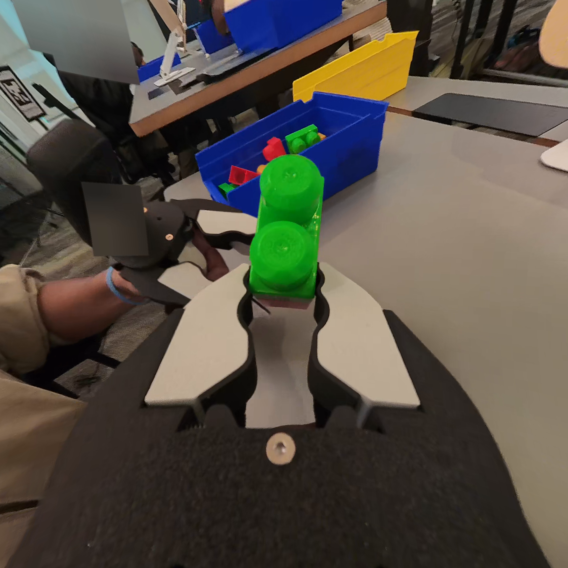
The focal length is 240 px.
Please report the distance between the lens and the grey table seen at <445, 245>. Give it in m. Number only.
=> 0.299
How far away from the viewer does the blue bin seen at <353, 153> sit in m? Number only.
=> 0.386
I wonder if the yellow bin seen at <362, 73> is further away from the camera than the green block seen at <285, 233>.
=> yes
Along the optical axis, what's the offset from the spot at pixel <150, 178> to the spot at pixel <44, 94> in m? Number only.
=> -1.572
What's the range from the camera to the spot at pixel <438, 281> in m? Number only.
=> 0.273
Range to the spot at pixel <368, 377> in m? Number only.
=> 0.068
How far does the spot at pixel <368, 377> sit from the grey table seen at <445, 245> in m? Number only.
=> 0.302
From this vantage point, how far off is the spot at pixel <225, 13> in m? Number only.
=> 0.667
